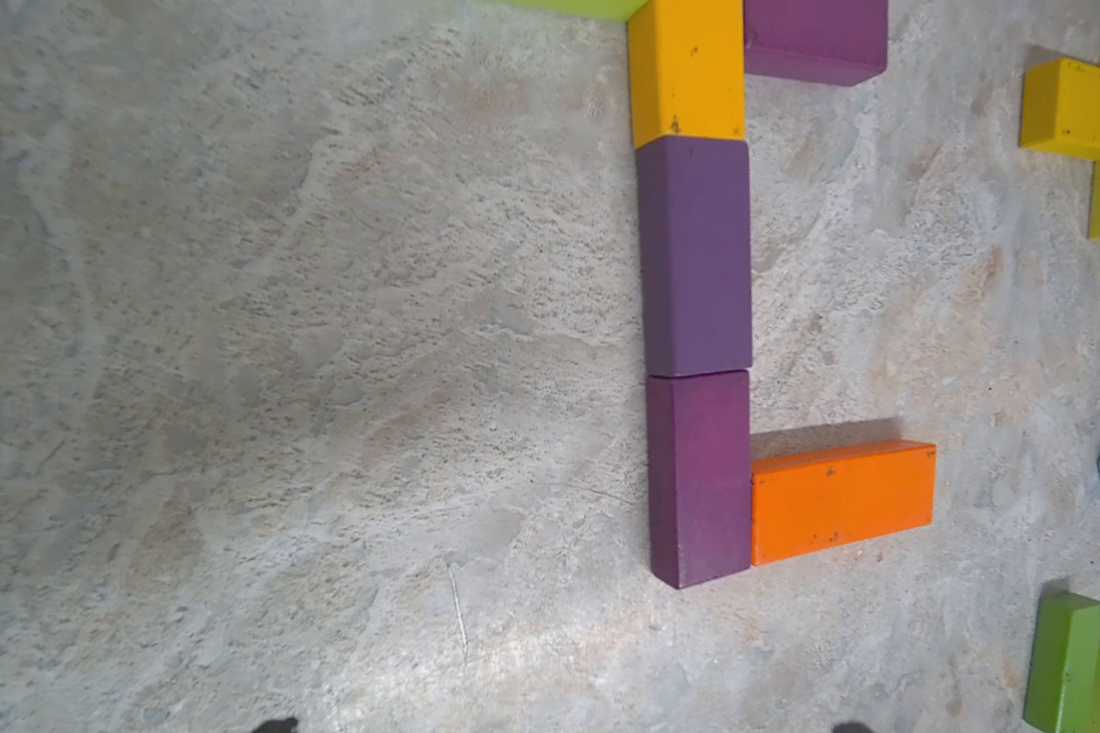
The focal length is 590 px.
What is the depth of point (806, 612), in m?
0.212
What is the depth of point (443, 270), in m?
0.144
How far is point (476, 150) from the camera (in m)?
0.145
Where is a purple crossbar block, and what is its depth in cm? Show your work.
Position in the image: (692, 172)
Endpoints: (640, 257), (750, 252)
Span in pixels = √((750 - 640)² + (257 - 252)²) = 110 px
Physical span ≈ 3.1 cm
Depth = focal length × physical span / span in pixels = 590 × 3.1 / 110 = 16.6 cm
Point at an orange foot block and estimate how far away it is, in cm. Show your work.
Position in the image: (844, 496)
Endpoints: (835, 449), (850, 541)
Span in pixels = √((850 - 835)² + (541 - 449)²) = 93 px
Physical span ≈ 3.1 cm
Depth = focal length × physical span / span in pixels = 590 × 3.1 / 93 = 19.7 cm
